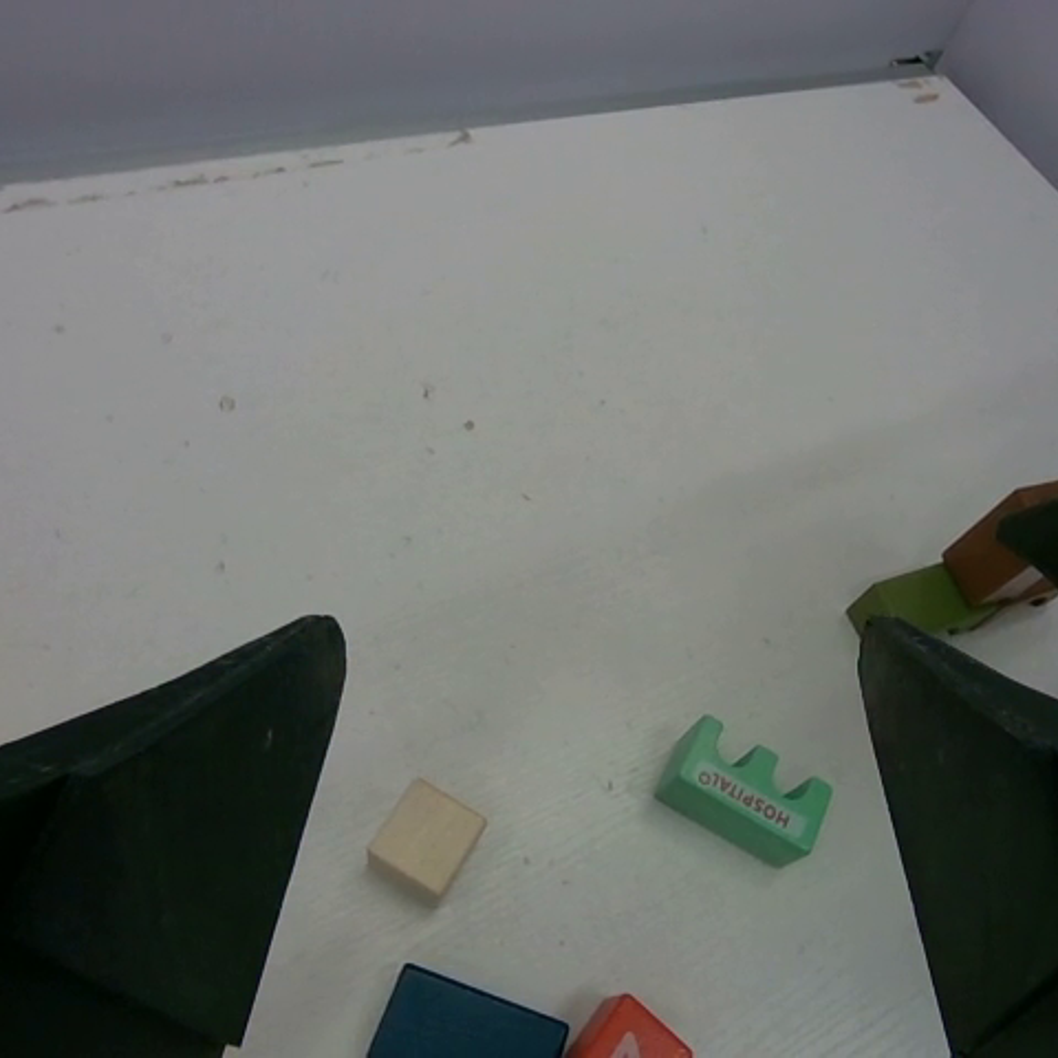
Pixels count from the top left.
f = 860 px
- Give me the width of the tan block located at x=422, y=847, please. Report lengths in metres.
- 0.029 m.
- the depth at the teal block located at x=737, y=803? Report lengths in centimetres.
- 32.6 cm.
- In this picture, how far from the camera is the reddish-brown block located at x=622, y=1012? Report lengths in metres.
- 0.278 m.
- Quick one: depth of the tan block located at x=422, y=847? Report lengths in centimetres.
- 28.7 cm.
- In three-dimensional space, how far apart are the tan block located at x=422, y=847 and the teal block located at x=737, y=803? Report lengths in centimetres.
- 11.7 cm.
